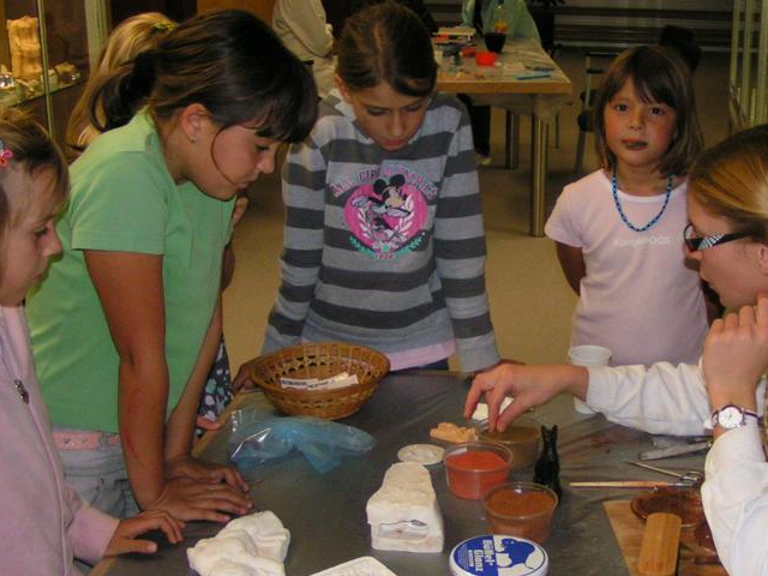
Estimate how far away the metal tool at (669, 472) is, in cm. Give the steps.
Opposite edges: (628, 464), (702, 476)
Actual size across the line of sight ≈ 12.7 cm
Size in the image = sqrt((702 - 628)^2 + (476 - 464)^2) = 75 px
Focal length ≈ 1060 px
Depth = focal length * actual size / size in the image = 1060 * 12.7 / 75 = 179.5 cm
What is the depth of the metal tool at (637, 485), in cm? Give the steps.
Opposite edges: (568, 484), (692, 484)
Actual size across the line of sight ≈ 20.5 cm
Size in the image = 692 - 568 = 124 px
Depth = focal length * actual size / size in the image = 1060 * 20.5 / 124 = 175.2 cm
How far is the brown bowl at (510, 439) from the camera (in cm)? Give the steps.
Opposite edges: (478, 438), (541, 438)
Actual size across the line of sight ≈ 10.8 cm
Size in the image = 541 - 478 = 63 px
Depth = focal length * actual size / size in the image = 1060 * 10.8 / 63 = 181.7 cm
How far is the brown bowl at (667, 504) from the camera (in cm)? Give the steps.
Opposite edges: (630, 504), (703, 510)
Actual size across the line of sight ≈ 11.3 cm
Size in the image = sqrt((703 - 630)^2 + (510 - 504)^2) = 73 px
Depth = focal length * actual size / size in the image = 1060 * 11.3 / 73 = 164.1 cm
